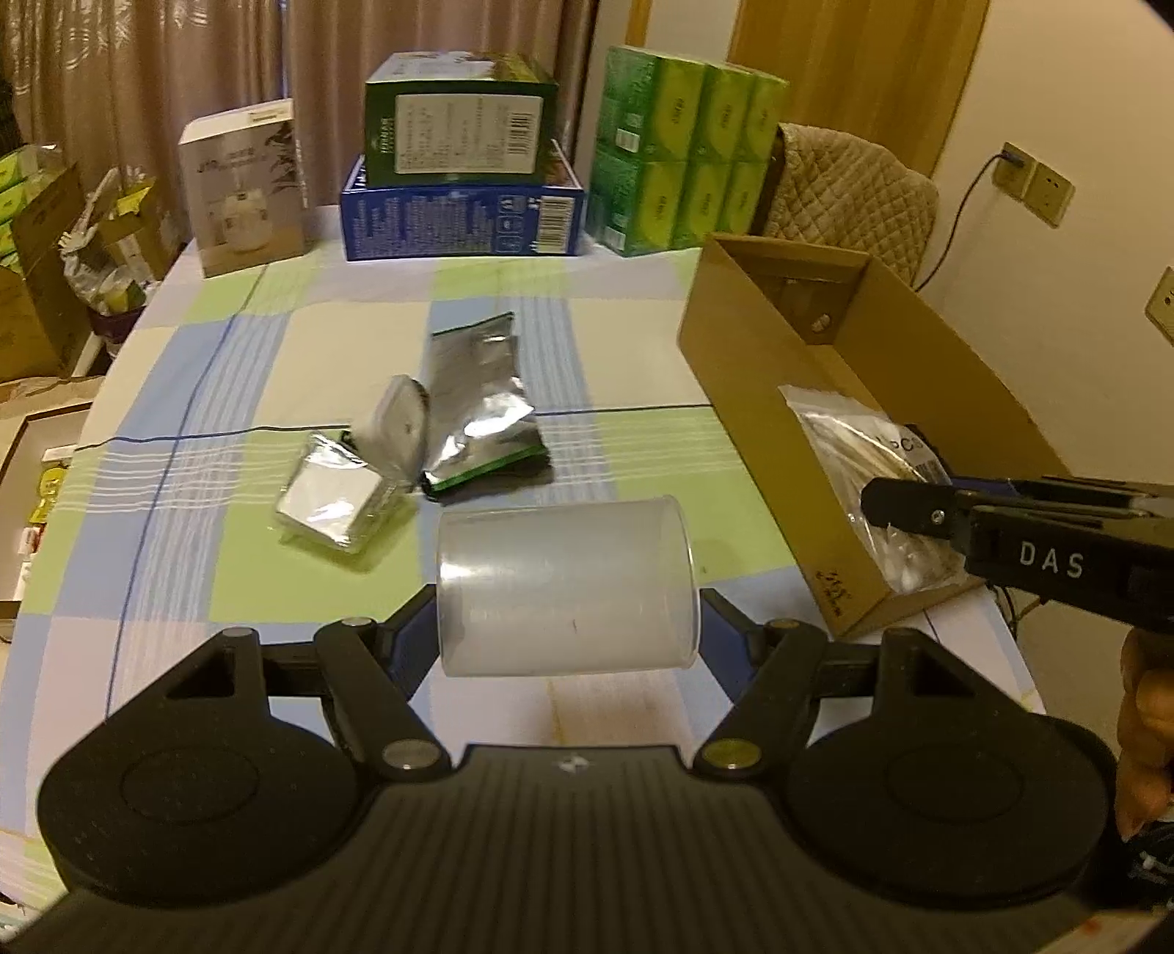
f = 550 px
1. Checking: how far is the translucent plastic cup from my camera right now (centimetres)?
14.1 centimeters.
2. Checking: how far is the cardboard box at (x=764, y=368) from my camera right now (centimetres)?
39.3 centimeters.
3. Checking: how far is the small white lidded container from my camera right now (centimetres)?
36.9 centimeters.
4. Checking: how far is the silver foil pouch from my camera right now (centimetres)?
38.3 centimeters.
5. Checking: how far is the white box at (x=243, y=191) from my camera right now (centimetres)?
47.7 centimeters.
6. Checking: how far is the checked tablecloth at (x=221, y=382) from my camera right now (centimetres)?
42.6 centimeters.
7. Compute the norm of the vector from the checked tablecloth to the translucent plastic cup at (x=566, y=585). (in centimetres)
44.3 centimeters.
